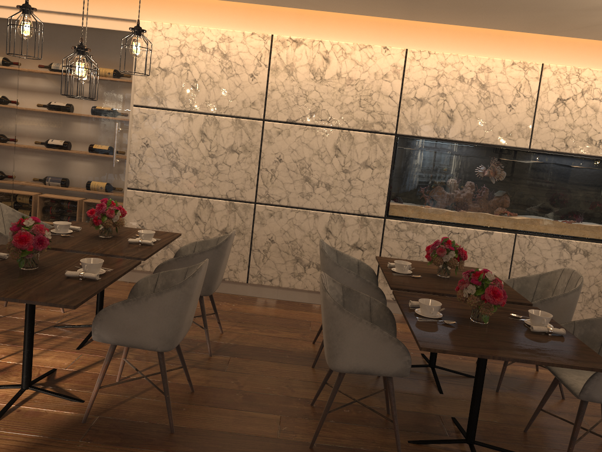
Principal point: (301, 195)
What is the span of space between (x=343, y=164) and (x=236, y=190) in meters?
1.05

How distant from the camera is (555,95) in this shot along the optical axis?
15.7 feet

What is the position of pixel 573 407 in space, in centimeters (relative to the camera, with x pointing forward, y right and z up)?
(350, 183, -142)

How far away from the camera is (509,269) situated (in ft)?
16.3

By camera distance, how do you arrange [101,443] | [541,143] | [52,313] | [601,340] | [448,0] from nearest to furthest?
[101,443] → [601,340] → [448,0] → [52,313] → [541,143]

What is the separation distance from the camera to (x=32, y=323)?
112 inches

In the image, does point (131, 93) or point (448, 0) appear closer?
point (448, 0)

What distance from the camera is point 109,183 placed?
199 inches

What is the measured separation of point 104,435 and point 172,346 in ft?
1.78

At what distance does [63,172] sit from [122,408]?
2901 millimetres

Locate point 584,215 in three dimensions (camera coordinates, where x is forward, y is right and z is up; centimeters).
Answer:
(490, 267, -18)

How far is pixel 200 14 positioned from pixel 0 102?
2.11m

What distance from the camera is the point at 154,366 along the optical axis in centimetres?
342

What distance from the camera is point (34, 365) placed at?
128 inches

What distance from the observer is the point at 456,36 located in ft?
15.7

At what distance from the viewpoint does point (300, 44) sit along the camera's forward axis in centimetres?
481

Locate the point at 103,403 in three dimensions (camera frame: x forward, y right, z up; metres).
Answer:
(2.91, -1.10, -1.16)

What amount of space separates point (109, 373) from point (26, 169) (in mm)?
2696

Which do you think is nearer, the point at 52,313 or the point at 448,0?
the point at 448,0

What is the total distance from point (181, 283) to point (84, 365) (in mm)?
1221

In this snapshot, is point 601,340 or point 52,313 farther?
point 52,313

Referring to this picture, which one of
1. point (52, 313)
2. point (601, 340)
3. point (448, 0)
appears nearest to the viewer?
point (601, 340)

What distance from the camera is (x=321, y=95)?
15.9 ft
